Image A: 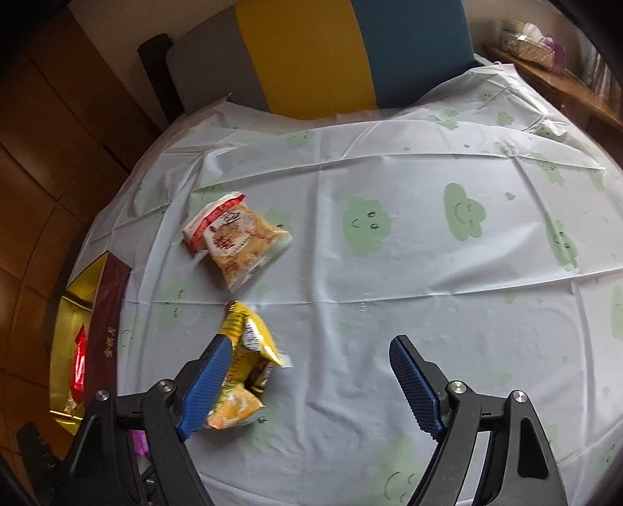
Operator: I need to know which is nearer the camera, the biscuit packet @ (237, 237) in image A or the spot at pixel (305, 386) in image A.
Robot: spot at pixel (305, 386) in image A
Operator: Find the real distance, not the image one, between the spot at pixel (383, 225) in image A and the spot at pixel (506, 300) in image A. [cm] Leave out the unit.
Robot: 12.7
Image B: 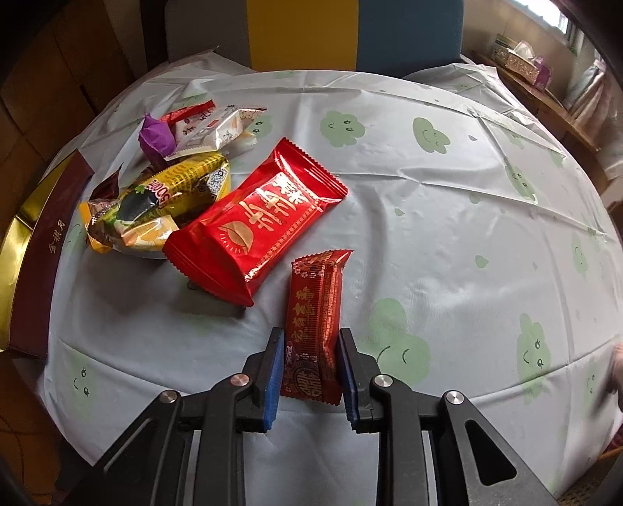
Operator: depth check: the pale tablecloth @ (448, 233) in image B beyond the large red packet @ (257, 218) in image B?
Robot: yes
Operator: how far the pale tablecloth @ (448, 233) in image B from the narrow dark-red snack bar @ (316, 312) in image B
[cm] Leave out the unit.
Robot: 11.7
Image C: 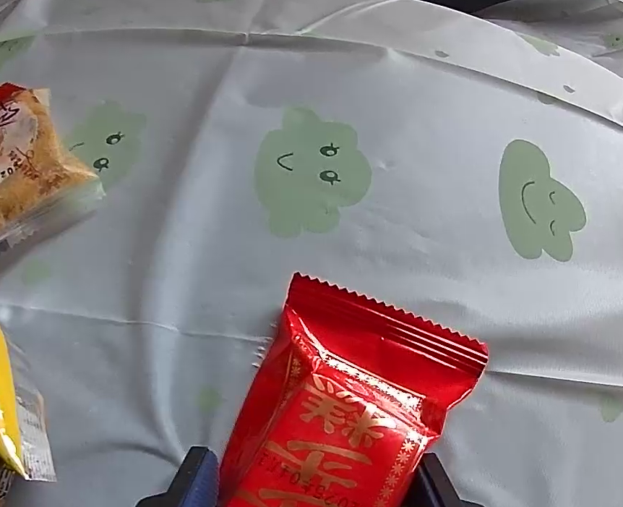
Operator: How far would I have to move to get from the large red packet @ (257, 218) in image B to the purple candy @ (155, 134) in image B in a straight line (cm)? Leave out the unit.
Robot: 11.9
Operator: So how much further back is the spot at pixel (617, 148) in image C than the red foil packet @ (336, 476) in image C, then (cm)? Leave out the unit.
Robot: 10.8
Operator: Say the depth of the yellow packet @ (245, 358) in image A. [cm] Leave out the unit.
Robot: 15.6
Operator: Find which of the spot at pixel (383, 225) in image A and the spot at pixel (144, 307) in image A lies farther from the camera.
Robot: spot at pixel (144, 307) in image A
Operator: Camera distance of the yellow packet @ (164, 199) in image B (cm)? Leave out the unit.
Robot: 12.0
